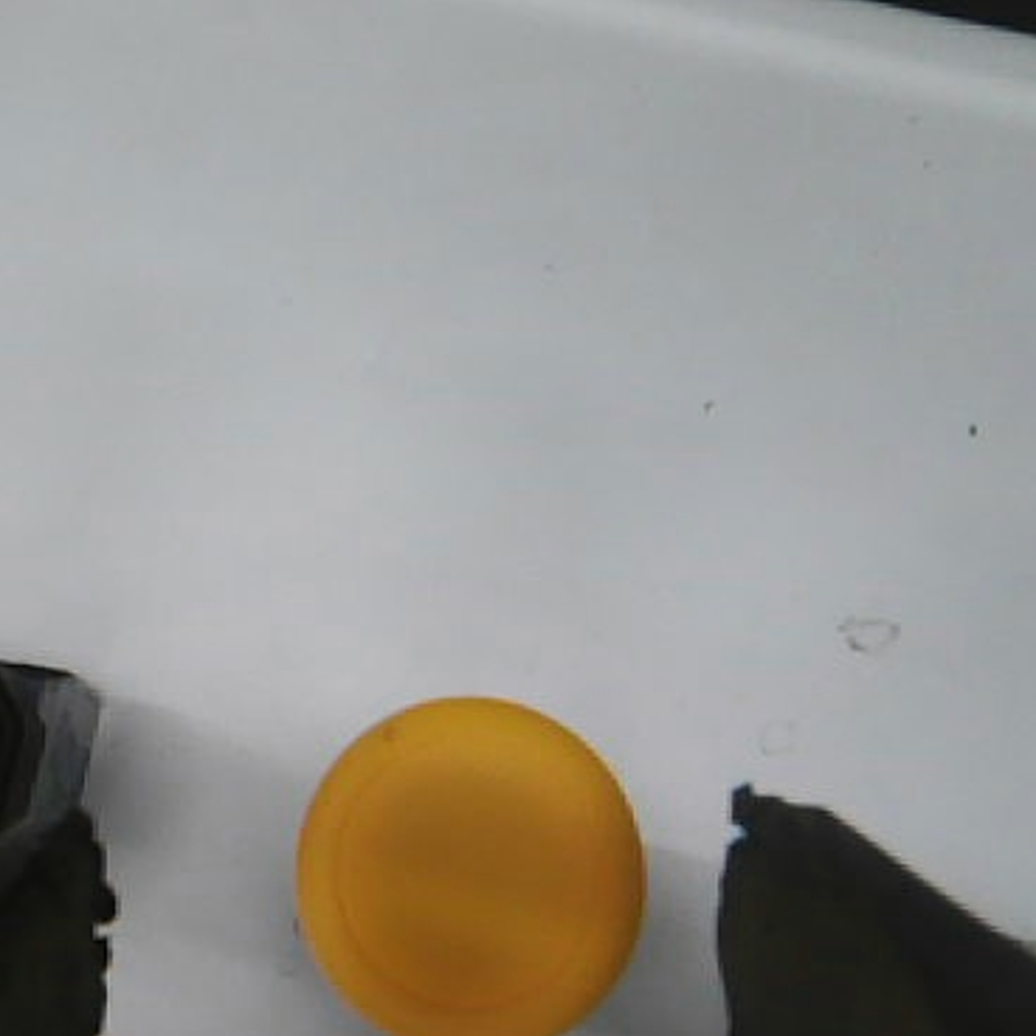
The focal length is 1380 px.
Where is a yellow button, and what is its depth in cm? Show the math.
Location: (468, 874)
Edge pixels: (297, 879), (646, 879)
Span in the image = 646 - 297 = 349 px
Real span ~ 3.8 cm
Distance from the camera = focal length * real span / span in the image = 1380 * 3.8 / 349 = 15.0 cm
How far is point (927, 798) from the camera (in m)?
0.222
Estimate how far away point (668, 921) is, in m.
0.220
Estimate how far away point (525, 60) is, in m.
0.262
